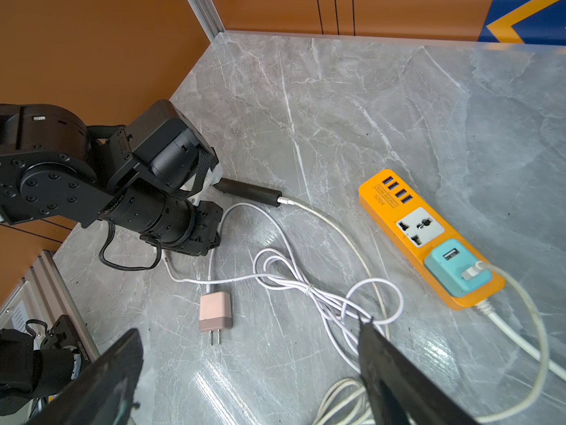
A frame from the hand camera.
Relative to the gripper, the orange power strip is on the right.
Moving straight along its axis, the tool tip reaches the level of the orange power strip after 19.6 centimetres.
